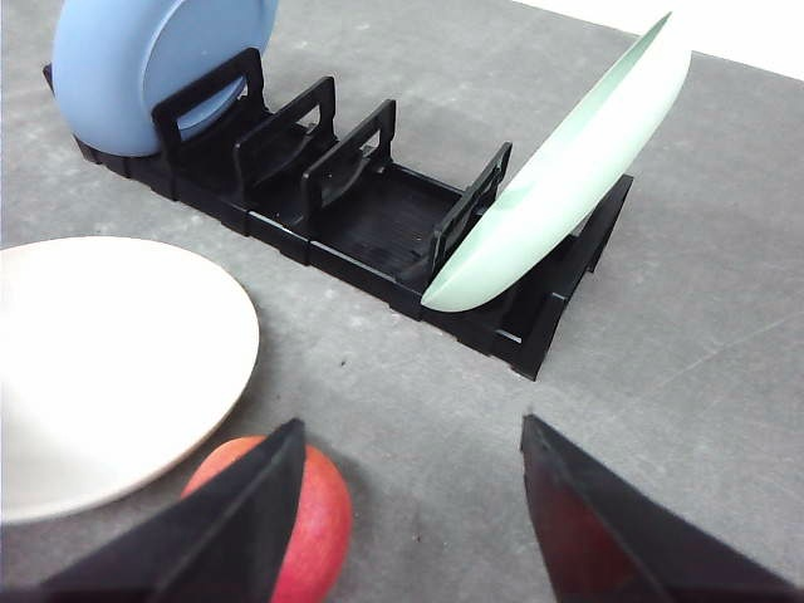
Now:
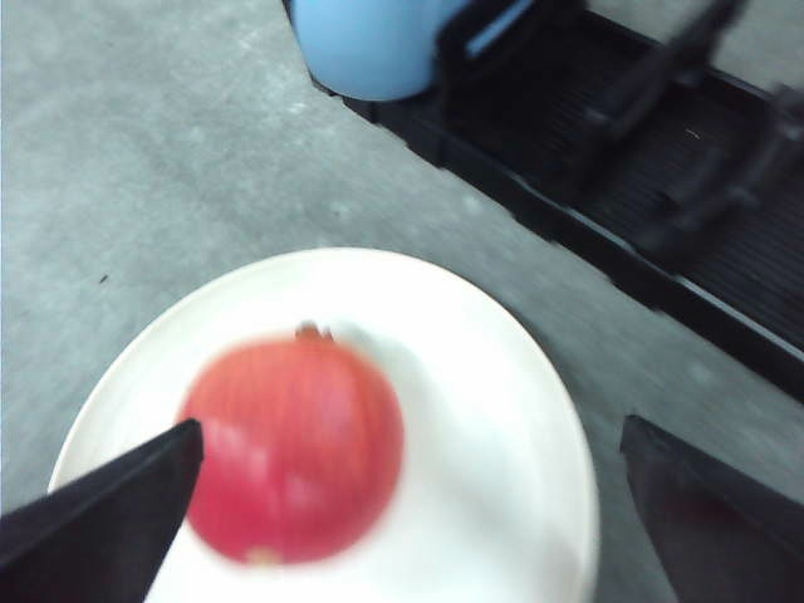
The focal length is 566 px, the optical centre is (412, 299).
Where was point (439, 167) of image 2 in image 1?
[174, 201]
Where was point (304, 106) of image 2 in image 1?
[77, 170]
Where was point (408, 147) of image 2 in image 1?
[153, 190]
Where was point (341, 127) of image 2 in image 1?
[104, 181]
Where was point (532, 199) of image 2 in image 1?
[228, 208]
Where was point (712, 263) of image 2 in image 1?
[335, 236]
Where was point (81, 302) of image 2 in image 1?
out of view
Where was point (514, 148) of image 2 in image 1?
[218, 182]
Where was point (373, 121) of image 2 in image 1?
[128, 176]
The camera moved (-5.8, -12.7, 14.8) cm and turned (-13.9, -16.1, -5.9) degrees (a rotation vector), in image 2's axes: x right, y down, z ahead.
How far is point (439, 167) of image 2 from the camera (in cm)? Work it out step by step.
Match in image 1: (174, 201)
Lens distortion: small
Corrected for the turn = (174, 201) rotated by (13.9, 16.1, 5.9) degrees = (353, 46)
Disparity in y = 46 - 167 = -121 px
Pixels from centre = 46 - 299 = -253 px
Depth = (focal length · move down - pixels from centre · move ahead) / disparity = (566 · (-12.7) - (-253) · 14.8) / (-121) = (-7188.2 - (-3744.4)) / (-121) = -3443.8 / (-121) = 28.5 cm
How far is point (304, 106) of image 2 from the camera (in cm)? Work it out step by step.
Match in image 1: (77, 170)
Lens distortion: small
Corrected for the turn = (77, 170) rotated by (13.9, 16.1, 5.9) degrees = (267, 12)
Disparity in y = 12 - 106 = -94 px
Pixels from centre = 12 - 299 = -287 px
Depth = (focal length · move down - pixels from centre · move ahead) / disparity = (566 · (-12.7) - (-287) · 14.8) / (-94) = (-7188.2 - (-4247.6)) / (-94) = -2940.6 / (-94) = 31.3 cm
